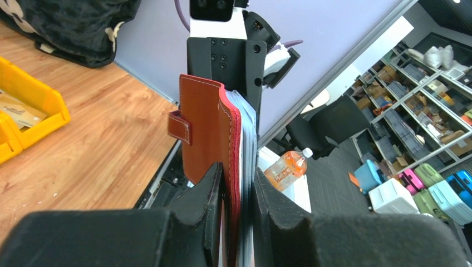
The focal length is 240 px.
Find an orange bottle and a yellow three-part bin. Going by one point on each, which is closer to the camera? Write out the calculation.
Orange bottle: at (287, 169), depth ≈ 82.4 cm
Yellow three-part bin: at (25, 88), depth ≈ 50.7 cm
Comparison: 50.7 < 82.4
Answer: yellow three-part bin
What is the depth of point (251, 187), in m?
0.110
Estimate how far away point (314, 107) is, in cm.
280.8
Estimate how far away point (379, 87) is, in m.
5.601
